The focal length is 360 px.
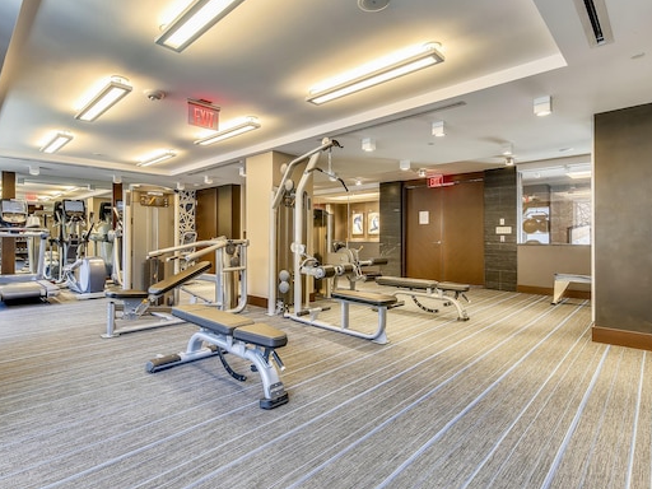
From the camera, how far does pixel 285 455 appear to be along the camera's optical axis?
6.08 feet

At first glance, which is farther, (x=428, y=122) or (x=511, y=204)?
(x=511, y=204)

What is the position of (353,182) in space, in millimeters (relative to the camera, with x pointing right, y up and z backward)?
(734, 1691, -9774)

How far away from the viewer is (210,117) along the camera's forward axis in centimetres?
426

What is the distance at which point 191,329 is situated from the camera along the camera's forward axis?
4.36 meters

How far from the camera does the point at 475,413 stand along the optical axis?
2.36 meters

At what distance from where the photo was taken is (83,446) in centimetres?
188

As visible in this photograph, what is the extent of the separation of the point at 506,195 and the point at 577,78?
15.5 ft

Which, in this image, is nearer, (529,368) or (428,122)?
(529,368)

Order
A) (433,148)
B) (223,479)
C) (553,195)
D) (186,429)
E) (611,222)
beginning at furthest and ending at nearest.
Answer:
(553,195) → (433,148) → (611,222) → (186,429) → (223,479)

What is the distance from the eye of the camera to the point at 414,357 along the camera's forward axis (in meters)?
3.46

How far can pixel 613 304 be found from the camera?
405 cm

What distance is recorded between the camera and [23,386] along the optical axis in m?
2.61

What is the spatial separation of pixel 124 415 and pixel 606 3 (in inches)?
160

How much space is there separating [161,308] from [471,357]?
11.5 feet

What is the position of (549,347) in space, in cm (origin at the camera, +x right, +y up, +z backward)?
(238, -109, -386)

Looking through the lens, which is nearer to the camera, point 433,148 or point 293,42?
point 293,42

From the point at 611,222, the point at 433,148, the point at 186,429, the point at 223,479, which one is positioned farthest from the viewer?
the point at 433,148

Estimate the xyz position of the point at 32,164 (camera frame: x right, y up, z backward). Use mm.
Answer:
(-5866, 1587, -6900)

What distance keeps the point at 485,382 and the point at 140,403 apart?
8.49 feet

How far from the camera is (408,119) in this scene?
4558mm

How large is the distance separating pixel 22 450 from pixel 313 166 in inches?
148

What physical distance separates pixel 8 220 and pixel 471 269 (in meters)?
9.24
